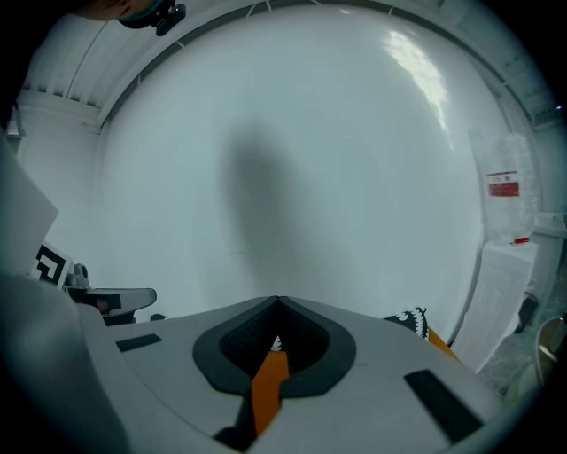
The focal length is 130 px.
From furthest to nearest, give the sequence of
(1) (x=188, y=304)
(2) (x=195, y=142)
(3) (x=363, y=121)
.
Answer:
(1) (x=188, y=304) → (2) (x=195, y=142) → (3) (x=363, y=121)

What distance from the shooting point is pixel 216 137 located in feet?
1.258

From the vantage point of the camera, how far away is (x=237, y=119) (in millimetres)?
362

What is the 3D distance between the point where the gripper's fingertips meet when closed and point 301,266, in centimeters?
31.1

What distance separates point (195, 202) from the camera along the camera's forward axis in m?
0.432

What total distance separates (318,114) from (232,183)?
1.127ft

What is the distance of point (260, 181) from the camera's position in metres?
0.385

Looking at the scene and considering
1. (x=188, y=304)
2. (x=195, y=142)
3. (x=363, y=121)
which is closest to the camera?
(x=363, y=121)

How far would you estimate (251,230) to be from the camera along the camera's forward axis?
41.3 centimetres

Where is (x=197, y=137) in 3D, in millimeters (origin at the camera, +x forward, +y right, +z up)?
(393, -325, 345)

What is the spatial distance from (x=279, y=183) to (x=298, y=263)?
9.83 inches

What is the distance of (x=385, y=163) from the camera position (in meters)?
0.315

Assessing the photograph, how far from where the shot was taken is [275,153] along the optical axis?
365mm

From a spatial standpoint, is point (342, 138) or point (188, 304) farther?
point (188, 304)

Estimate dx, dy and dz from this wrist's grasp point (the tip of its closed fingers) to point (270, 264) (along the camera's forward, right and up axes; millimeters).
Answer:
(314, -34, -60)

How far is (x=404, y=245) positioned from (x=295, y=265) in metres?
0.360

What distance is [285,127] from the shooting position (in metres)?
0.346

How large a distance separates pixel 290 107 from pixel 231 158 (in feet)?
0.810

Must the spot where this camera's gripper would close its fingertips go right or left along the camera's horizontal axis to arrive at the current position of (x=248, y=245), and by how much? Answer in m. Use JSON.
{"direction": "left", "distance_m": 0.106}

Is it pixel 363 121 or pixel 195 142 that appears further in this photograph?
pixel 195 142

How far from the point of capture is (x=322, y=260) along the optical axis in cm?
39.2

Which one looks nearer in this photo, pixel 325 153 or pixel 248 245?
pixel 325 153

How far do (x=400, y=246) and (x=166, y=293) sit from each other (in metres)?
1.059

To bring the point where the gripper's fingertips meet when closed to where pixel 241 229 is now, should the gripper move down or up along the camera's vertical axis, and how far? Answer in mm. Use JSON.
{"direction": "up", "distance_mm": 54}

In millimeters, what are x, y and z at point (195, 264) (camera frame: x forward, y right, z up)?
(474, -356, -141)

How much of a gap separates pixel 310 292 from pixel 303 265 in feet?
0.329

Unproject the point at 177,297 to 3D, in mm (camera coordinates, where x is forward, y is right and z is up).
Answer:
(529, -536, -343)
